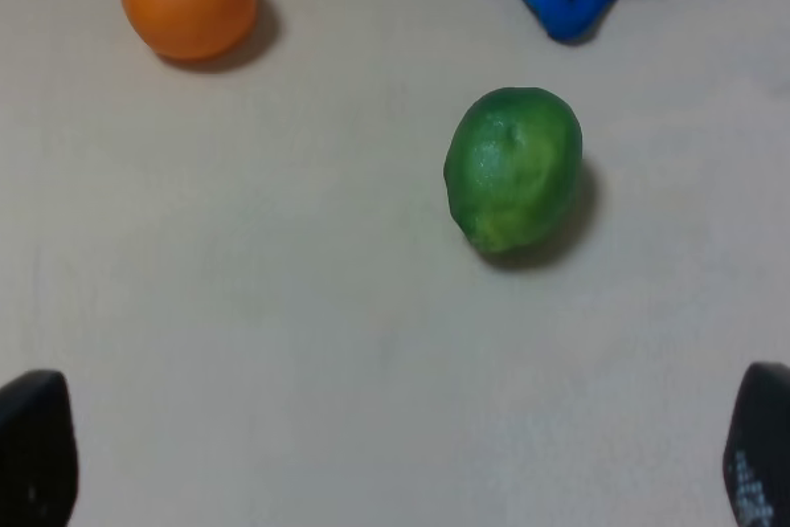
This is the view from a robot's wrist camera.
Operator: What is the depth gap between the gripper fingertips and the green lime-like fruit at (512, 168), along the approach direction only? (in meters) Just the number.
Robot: 0.240
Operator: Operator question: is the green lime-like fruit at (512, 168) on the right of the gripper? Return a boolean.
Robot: true
